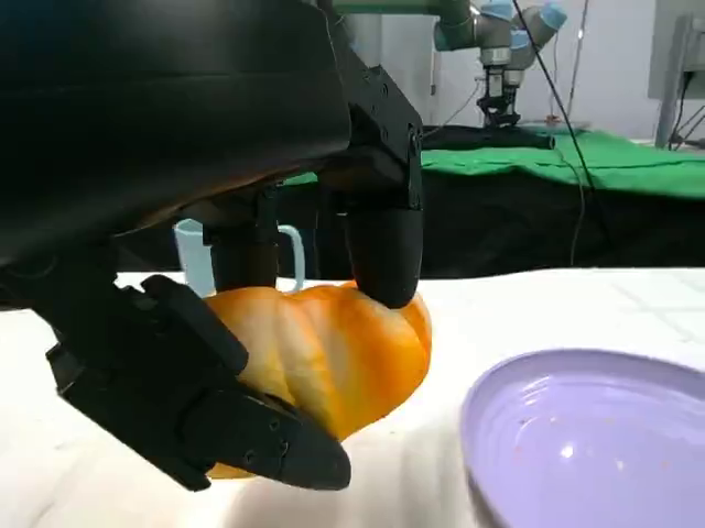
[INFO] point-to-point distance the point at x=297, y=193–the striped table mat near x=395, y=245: Striped table mat not found.
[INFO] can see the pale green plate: No.
[INFO] the plate near x=595, y=440 z distance from camera: 25.3 cm.
